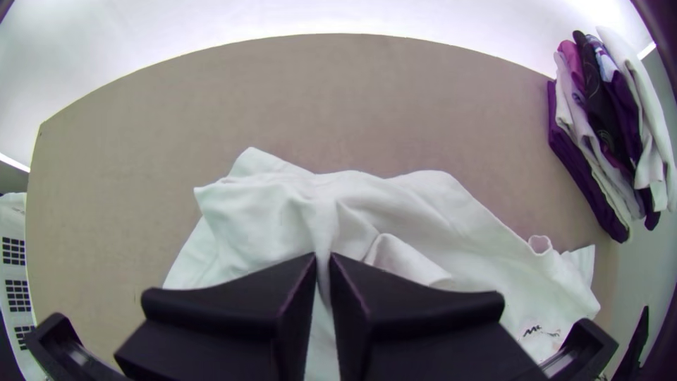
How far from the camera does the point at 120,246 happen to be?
0.580 feet

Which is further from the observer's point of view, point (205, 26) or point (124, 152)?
point (205, 26)

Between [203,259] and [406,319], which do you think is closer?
[406,319]

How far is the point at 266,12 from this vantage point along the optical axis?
0.789ft

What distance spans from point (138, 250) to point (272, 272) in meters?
0.190

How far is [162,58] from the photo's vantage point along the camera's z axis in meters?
0.221

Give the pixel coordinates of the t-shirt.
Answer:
[424,205]

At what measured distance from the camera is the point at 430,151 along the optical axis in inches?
8.25

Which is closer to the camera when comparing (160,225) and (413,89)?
(160,225)

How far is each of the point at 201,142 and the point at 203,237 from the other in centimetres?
8.7

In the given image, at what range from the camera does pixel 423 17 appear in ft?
0.830

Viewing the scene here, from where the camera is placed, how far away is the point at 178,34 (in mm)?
232

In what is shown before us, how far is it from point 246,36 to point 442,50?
0.787 feet

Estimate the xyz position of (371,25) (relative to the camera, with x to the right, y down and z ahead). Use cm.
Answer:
(6.2, -21.0, 24.2)

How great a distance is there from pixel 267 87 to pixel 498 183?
0.840ft

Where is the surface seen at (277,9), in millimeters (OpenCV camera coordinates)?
(-56, -237, 241)

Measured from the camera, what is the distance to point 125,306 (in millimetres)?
165

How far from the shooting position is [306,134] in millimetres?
206
